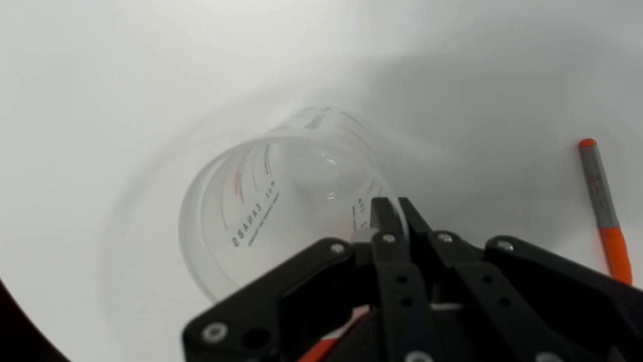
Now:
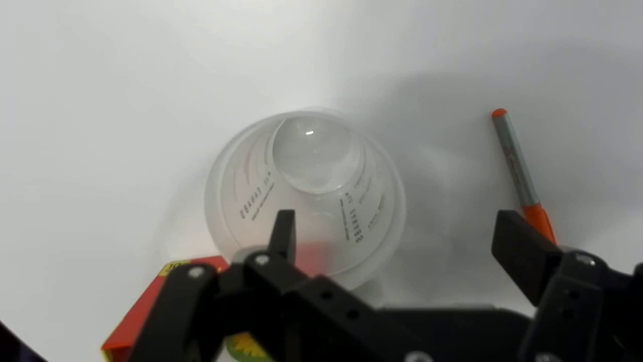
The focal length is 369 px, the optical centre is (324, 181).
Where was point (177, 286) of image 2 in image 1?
on the gripper
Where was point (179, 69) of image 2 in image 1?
[274, 106]
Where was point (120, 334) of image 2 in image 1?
out of view
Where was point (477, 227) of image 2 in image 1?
[556, 249]
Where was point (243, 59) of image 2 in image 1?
[341, 96]
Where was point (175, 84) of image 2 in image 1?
[269, 121]
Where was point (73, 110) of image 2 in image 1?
[161, 149]
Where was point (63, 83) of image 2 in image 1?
[153, 123]
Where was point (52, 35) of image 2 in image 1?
[144, 76]
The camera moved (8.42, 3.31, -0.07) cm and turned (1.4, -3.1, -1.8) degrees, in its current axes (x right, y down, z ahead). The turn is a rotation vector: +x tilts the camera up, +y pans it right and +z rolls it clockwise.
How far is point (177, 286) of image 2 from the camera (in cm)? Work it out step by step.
Same point in image 1: it moves with the camera, so can't triangulate
Depth by eye ~ 10.1 cm
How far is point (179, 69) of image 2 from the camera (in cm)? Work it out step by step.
Same point in image 1: (274, 106)
Lens distortion: small
With the camera's turn undone = (274, 106) rotated by (-1.4, 3.1, 1.8) degrees = (297, 115)
Disparity in x = 297 - 179 = 118 px
Pixels from centre = 297 - 324 = -27 px
Depth = (focal length * move right - pixels from centre * move ahead) / disparity = (369 * 8.42 - (-27) * (-0.07)) / 118 = (3106.98 - 1.89) / 118 = 3105.09 / 118 = 26.3 cm
